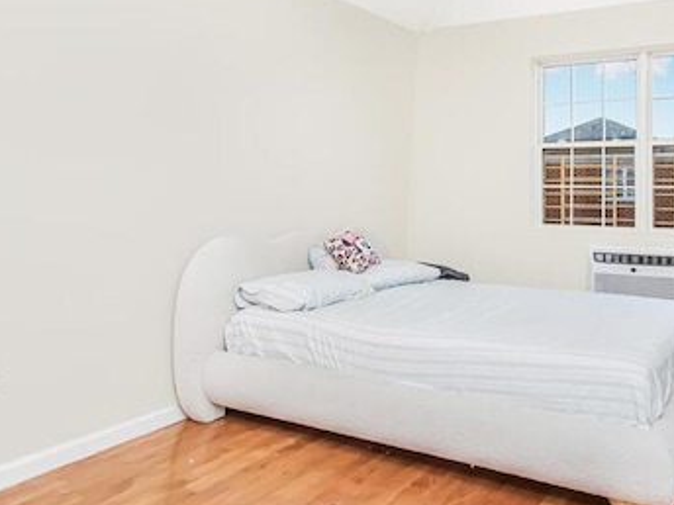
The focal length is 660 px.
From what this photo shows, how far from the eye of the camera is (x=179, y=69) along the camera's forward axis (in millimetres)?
3204

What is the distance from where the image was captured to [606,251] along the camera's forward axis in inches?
168

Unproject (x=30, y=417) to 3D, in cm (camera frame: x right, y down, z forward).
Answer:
(-118, 64, 273)

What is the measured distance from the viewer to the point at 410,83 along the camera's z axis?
16.7 ft

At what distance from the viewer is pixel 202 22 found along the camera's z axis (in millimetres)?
3299

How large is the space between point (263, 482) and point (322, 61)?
2590 millimetres

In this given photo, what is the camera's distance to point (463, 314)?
123 inches

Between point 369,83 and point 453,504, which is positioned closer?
point 453,504

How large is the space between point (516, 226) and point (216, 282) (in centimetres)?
238

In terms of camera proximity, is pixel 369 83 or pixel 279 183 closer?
pixel 279 183

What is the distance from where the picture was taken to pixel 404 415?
265cm

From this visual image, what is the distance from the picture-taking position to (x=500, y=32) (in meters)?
4.72

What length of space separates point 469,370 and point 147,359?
1513 mm

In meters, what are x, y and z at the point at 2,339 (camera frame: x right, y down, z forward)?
(-1.23, 0.32, 2.63)

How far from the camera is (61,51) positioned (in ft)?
8.97

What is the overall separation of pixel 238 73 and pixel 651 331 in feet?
7.85

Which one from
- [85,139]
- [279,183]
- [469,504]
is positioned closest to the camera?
[469,504]

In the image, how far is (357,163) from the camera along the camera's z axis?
4534 mm

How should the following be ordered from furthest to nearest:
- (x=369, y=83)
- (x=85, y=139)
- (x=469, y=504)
(x=369, y=83) > (x=85, y=139) > (x=469, y=504)

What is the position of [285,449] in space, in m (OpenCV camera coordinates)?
(-0.22, 0.85, 2.95)

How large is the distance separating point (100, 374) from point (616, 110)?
3.61 m

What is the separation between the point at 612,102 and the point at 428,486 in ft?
10.3
